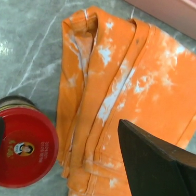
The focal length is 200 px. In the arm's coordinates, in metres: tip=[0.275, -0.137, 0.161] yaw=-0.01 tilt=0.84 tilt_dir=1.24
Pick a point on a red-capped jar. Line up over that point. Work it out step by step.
Red-capped jar: pixel (23, 152)
Going straight down, the gripper lands at: (30, 101)
Gap right in the image ≈ -0.026 m
Gap up in the image ≈ -0.025 m
Image right, in the arm's axes = (cos(yaw), sin(yaw)) = (cos(-0.01), sin(-0.01)) = (1.000, -0.010)
Image up, in the arm's axes = (-sin(yaw), cos(yaw)) = (0.010, 1.000)
Move = gap right × image right + gap up × image up = -0.026 × (1.000, -0.010) + (-0.025) × (0.010, 1.000) = (-0.026, -0.025) m
Goal = tip + move = (0.275, -0.137) + (-0.026, -0.025) = (0.249, -0.162) m
Distance to move = √((-0.026)² + (-0.025)²) = 0.036 m
Lined up before the move (within 0.02 m)? 0.036 ≥ 0.02, so no
